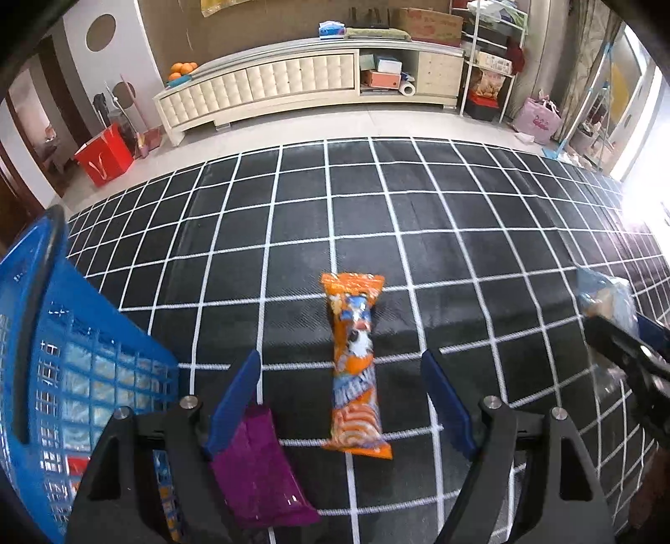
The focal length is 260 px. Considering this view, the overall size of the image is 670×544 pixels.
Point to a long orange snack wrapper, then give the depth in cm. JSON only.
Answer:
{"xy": [356, 368], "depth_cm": 12.1}

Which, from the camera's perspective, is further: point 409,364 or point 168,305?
point 168,305

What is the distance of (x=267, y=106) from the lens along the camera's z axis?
111.5 centimetres

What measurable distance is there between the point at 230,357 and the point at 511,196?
0.293 metres

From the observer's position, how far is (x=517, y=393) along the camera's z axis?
12.8 cm

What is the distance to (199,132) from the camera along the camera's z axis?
1234 mm

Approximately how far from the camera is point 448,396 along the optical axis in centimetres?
7.9

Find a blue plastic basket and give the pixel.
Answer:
(80, 377)

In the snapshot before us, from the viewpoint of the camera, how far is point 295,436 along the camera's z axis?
128 millimetres

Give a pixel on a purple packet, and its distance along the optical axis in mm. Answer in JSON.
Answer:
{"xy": [260, 469], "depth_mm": 111}

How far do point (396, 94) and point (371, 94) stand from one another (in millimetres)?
144

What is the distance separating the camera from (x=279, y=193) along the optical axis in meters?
0.224

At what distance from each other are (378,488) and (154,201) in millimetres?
355

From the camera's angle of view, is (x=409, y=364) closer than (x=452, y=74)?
Yes

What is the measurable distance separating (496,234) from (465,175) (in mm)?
80

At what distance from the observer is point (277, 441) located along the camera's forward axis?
0.121 m

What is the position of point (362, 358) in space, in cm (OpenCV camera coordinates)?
(1.1, 3.8, 12.3)

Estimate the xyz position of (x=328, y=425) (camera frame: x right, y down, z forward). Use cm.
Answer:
(-0.6, 8.3, 13.1)

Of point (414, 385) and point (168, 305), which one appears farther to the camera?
point (168, 305)

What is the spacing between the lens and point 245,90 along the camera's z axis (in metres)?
1.006
